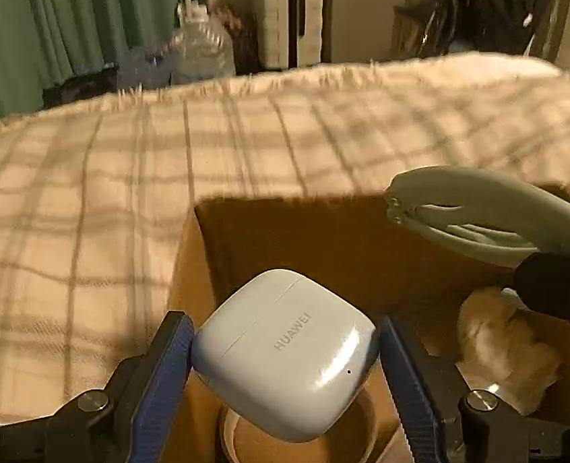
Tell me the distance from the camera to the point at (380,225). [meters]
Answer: It's roughly 0.217 meters from the lens.
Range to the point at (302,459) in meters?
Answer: It's 0.207 meters away.
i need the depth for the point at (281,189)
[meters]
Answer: About 0.336 meters.
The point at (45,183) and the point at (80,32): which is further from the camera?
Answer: the point at (80,32)
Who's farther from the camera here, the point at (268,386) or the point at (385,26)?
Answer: Looks like the point at (385,26).
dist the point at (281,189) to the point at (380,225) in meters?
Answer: approx 0.134 meters
